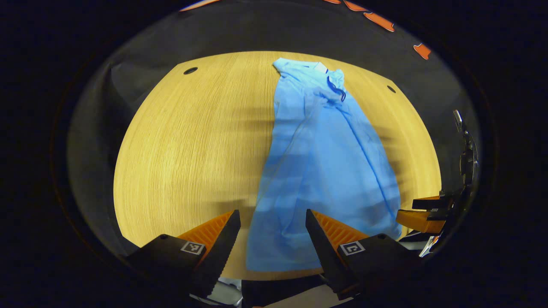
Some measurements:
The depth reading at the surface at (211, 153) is 213 millimeters.
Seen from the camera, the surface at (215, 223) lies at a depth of 106 millimeters.
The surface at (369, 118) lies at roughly 280 millimeters from the camera.
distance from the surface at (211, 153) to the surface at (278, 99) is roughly 186 millimeters
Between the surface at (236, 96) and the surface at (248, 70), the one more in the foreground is the surface at (236, 96).
